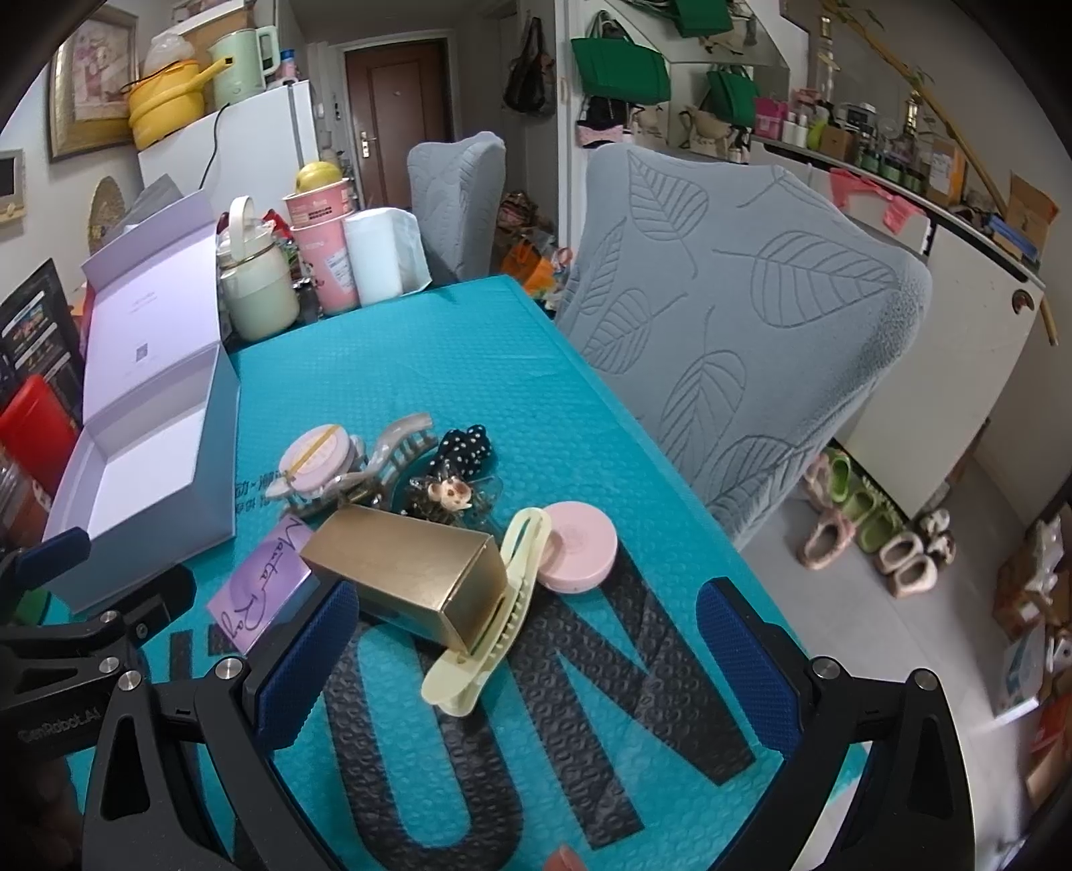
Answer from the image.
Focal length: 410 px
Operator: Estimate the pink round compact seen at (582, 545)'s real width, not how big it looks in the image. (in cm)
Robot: 3.6 centimeters
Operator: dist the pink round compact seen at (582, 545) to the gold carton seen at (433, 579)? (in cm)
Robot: 8.4 centimeters
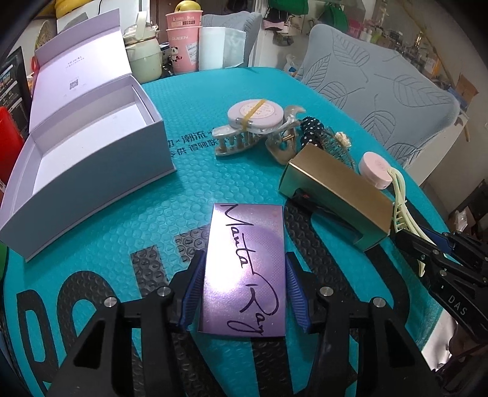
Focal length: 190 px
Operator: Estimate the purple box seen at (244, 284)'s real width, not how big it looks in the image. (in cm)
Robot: 4.8 centimeters
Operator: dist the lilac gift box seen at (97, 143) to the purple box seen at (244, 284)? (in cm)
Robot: 25.8 centimeters
